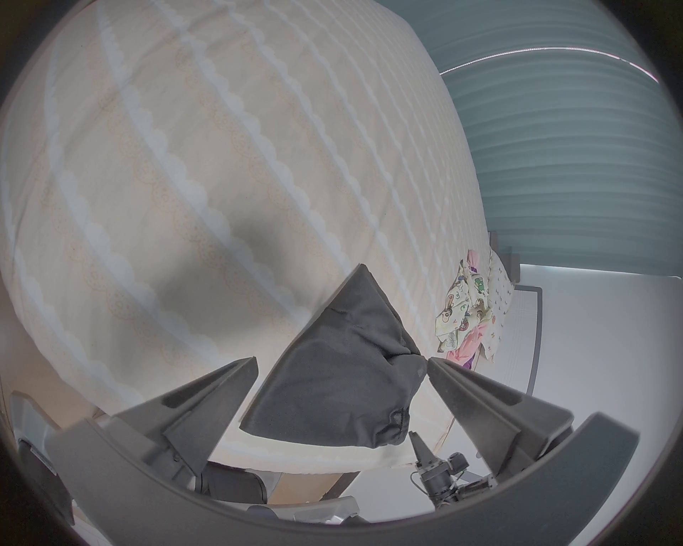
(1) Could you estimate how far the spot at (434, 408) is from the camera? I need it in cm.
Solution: About 56.0 centimetres.
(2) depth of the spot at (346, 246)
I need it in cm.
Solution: About 21.3 centimetres.
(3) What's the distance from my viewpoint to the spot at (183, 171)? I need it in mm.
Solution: About 100 millimetres.
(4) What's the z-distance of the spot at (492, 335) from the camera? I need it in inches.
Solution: About 35.8 inches.
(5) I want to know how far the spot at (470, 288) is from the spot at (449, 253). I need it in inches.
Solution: About 5.6 inches.
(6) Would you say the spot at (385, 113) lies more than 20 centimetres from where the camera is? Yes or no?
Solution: Yes.
